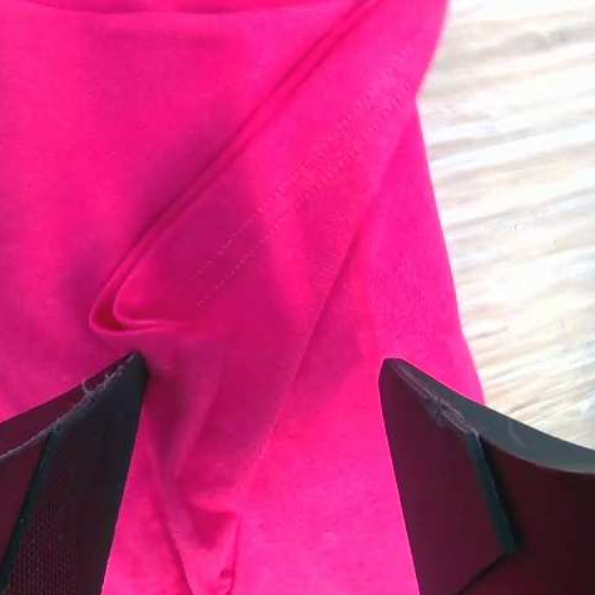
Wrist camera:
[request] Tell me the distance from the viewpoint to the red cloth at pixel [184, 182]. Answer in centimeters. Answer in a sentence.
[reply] In this image, the depth of the red cloth is roughly 14.5 cm.
